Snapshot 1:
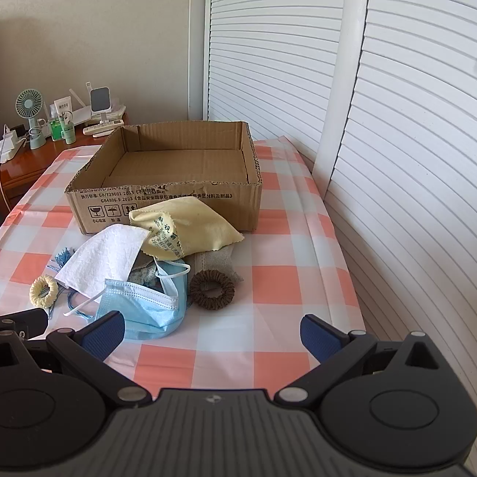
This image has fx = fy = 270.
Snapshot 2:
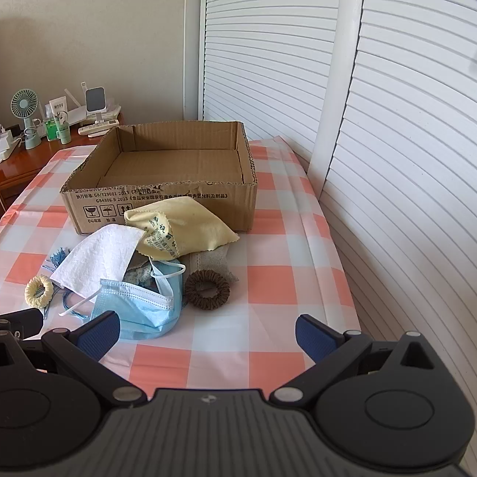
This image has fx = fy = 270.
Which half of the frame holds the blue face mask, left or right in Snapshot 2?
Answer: Left
